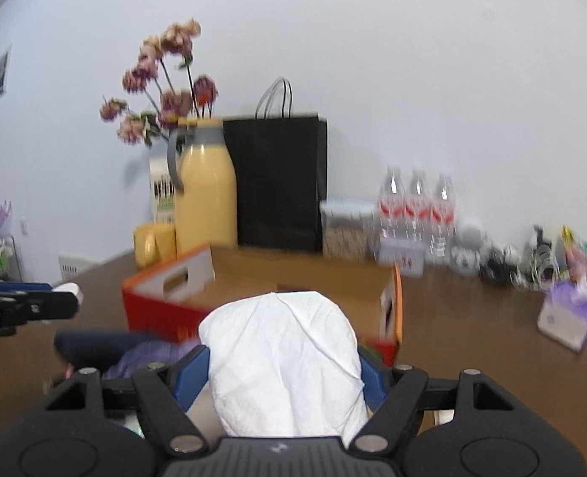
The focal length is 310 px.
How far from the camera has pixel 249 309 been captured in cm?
14.3

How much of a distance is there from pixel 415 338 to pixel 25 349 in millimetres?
551

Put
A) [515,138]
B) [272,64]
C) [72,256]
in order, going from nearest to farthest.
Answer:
1. [515,138]
2. [272,64]
3. [72,256]

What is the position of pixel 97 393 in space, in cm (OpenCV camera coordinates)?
(-5.2, 3.9, 6.3)

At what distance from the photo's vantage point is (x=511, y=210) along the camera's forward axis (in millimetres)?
663

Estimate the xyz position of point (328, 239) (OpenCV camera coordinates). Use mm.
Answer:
(76, 3, 692)

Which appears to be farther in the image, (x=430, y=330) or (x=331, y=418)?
(x=430, y=330)

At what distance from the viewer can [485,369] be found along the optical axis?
314 millimetres

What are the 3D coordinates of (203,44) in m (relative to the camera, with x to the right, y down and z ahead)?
(-0.261, -0.597, 0.793)

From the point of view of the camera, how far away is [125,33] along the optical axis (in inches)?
33.68

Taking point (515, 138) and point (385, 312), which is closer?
point (385, 312)

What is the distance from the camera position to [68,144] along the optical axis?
40.69 inches

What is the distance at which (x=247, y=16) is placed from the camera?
739mm

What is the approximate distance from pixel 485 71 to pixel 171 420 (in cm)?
88.7

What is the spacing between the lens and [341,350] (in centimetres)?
12.0

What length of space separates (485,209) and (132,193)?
107.9cm

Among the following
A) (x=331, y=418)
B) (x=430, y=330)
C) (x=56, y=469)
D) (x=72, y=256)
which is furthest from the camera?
(x=72, y=256)

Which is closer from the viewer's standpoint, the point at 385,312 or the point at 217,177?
the point at 385,312

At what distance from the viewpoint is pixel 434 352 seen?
357 millimetres

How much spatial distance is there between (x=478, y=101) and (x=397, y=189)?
0.326 m

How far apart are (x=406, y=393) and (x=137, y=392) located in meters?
0.074

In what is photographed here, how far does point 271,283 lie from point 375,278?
17.6 cm

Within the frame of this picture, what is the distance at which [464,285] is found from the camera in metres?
0.595
